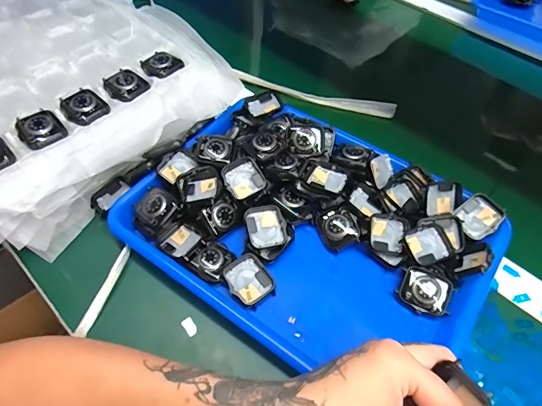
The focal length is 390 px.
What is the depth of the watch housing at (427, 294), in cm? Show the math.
Endpoints: (395, 290), (447, 313)
Physical size ≈ 5.1 cm
Apparent size = √((447 − 395)² + (313 − 290)²) = 57 px
Distance from the camera = focal length × physical size / apparent size = 390 × 5.1 / 57 = 34.9 cm
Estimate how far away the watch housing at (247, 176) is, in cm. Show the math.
Endpoints: (226, 188), (260, 170)
Physical size ≈ 4.0 cm
Apparent size = √((260 − 226)² + (188 − 170)²) = 38 px
Distance from the camera = focal length × physical size / apparent size = 390 × 4.0 / 38 = 41.1 cm
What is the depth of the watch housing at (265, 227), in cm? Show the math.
Endpoints: (265, 205), (265, 248)
Physical size ≈ 4.2 cm
Apparent size = 248 − 205 = 43 px
Distance from the camera = focal length × physical size / apparent size = 390 × 4.2 / 43 = 38.1 cm
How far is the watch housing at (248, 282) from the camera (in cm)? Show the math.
Endpoints: (234, 261), (261, 299)
Physical size ≈ 4.3 cm
Apparent size = √((261 − 234)² + (299 − 261)²) = 47 px
Distance from the camera = focal length × physical size / apparent size = 390 × 4.3 / 47 = 35.7 cm
